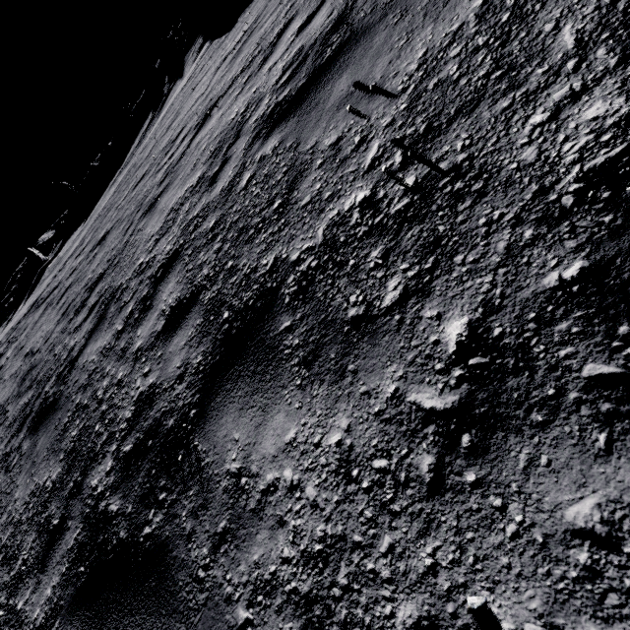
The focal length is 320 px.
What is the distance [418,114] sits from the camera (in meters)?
1.78

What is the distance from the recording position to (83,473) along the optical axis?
3008mm

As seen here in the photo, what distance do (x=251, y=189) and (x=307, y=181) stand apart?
2.78 feet

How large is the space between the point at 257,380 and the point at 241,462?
0.43 m

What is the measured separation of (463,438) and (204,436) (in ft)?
5.09

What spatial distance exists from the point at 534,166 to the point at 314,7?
4627 millimetres

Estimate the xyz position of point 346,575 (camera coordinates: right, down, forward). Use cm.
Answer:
(11, 91, 110)

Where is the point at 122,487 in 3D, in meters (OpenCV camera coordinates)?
(-1.47, 1.32, 2.40)

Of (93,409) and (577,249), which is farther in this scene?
(93,409)

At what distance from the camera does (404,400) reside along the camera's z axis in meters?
1.20

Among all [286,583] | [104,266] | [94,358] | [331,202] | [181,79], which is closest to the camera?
[286,583]

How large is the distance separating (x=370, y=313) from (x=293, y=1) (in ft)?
21.3

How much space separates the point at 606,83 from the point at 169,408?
2937 mm

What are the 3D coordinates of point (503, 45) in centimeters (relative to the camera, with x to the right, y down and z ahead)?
(93, -132, 155)

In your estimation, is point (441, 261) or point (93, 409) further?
point (93, 409)

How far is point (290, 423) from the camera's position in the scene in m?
1.54

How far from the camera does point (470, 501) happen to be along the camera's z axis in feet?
3.09

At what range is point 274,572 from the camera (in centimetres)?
129

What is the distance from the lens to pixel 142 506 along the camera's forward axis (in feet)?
6.98

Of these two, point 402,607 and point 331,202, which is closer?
point 402,607

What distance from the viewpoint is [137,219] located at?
6.64m

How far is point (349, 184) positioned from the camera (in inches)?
77.6

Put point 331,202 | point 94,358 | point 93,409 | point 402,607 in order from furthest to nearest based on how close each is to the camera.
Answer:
point 94,358 → point 93,409 → point 331,202 → point 402,607
